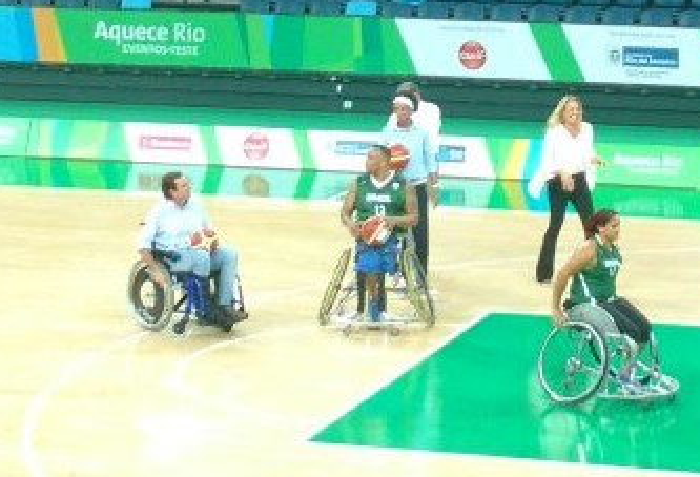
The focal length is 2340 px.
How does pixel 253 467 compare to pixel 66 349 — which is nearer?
pixel 253 467

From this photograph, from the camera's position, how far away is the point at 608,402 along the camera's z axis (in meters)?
16.7

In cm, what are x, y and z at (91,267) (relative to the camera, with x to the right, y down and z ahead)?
(-239, 27, 2180)

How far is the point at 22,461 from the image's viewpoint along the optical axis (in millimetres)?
15197

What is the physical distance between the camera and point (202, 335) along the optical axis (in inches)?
749

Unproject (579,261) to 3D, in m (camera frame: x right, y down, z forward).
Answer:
(1.60, 0.16, 16.37)

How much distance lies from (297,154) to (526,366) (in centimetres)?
1060

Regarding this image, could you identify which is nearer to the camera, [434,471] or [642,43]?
[434,471]

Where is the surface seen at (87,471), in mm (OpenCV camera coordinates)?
(-1658, 1472, 14969)

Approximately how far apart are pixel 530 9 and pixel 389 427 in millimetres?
14926

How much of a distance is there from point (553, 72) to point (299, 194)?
479cm

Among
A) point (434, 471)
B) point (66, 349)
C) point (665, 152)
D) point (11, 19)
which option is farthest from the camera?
point (11, 19)

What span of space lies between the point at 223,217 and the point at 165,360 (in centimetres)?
646

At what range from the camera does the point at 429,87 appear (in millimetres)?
30477

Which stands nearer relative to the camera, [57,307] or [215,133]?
[57,307]

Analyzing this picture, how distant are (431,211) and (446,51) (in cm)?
535

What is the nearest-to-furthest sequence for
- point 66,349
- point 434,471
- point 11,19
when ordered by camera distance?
1. point 434,471
2. point 66,349
3. point 11,19

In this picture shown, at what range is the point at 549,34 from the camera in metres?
29.3

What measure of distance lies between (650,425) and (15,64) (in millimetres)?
17675

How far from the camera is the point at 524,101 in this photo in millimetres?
30013

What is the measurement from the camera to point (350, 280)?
20.9 m

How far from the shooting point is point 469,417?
16.4m

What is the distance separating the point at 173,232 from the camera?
18.5m
